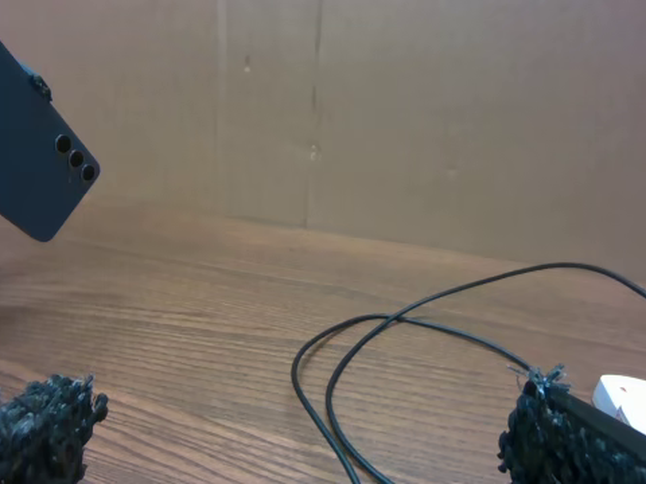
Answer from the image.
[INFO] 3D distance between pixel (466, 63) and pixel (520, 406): 515 mm.
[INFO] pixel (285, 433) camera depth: 314 mm.
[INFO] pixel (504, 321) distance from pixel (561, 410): 414 mm.
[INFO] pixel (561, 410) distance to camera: 81 mm.
